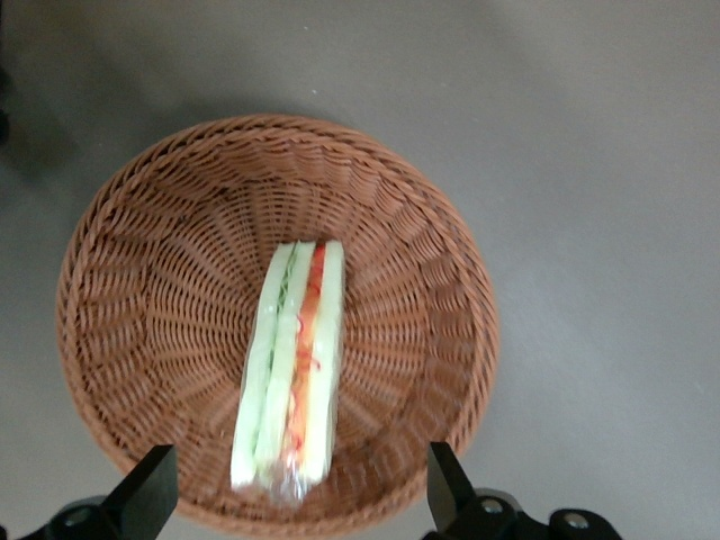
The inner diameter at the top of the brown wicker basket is 270 millimeters.
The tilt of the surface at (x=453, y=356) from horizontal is 61°.
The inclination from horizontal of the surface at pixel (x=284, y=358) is 38°.
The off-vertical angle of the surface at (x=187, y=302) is 85°.
